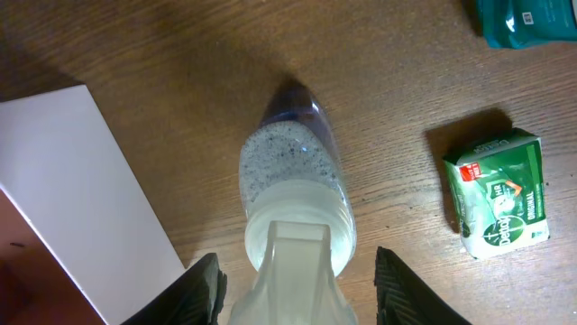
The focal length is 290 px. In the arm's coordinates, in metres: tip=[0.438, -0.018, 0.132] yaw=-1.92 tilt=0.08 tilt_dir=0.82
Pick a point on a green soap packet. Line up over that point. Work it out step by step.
Green soap packet: at (493, 170)
Where the gripper would land: (300, 137)
Error right in the image ≈ 0.128 m
Error up in the image ≈ -0.010 m
Image right, in the arm's axes = (cos(yaw), sin(yaw)) = (cos(-1.92), sin(-1.92)) = (-0.342, -0.940)
Image up, in the arm's axes = (-sin(yaw), cos(yaw)) = (0.940, -0.342)
Move = error right * image right + error up * image up = 0.128 * (-0.342, -0.940) + (-0.010) * (0.940, -0.342) = (-0.053, -0.117) m
Target = tip + move = (0.438, -0.018) + (-0.053, -0.117) = (0.385, -0.135) m
Length of the move = sqrt((-0.053)^2 + (-0.117)^2) = 0.128 m
Lined up before moving (within 0.02 m)? 0.128 >= 0.02, so no
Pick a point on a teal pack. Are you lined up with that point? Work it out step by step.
Teal pack: at (524, 23)
Where the gripper would land: (300, 137)
Error right in the image ≈ 0.114 m
Error up in the image ≈ 0.077 m
Image right, in the arm's axes = (cos(yaw), sin(yaw)) = (cos(-1.92), sin(-1.92)) = (-0.342, -0.940)
Image up, in the arm's axes = (-sin(yaw), cos(yaw)) = (0.940, -0.342)
Move = error right * image right + error up * image up = 0.114 * (-0.342, -0.940) + 0.077 * (0.940, -0.342) = (0.033, -0.133) m
Target = tip + move = (0.438, -0.018) + (0.033, -0.133) = (0.471, -0.151) m
Length of the move = sqrt(0.033^2 + (-0.133)^2) = 0.137 m
Lined up (within 0.02 m)? 0.137 >= 0.02, so no
